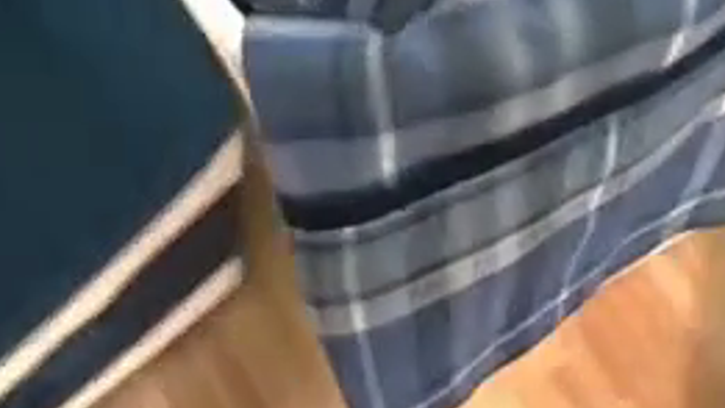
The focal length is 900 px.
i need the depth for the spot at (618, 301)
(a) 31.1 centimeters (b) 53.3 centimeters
a
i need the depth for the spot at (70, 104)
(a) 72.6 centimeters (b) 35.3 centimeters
b
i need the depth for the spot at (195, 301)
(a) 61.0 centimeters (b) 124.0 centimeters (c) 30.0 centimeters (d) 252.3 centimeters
c
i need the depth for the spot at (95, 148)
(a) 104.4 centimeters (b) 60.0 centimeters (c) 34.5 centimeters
c
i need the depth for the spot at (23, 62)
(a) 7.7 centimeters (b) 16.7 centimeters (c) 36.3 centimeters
c
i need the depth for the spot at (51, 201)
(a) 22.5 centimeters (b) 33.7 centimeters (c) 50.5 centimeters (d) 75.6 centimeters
b
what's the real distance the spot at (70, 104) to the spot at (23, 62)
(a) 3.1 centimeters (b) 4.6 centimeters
a
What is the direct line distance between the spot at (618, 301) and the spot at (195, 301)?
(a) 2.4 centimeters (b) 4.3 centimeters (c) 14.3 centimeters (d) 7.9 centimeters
c
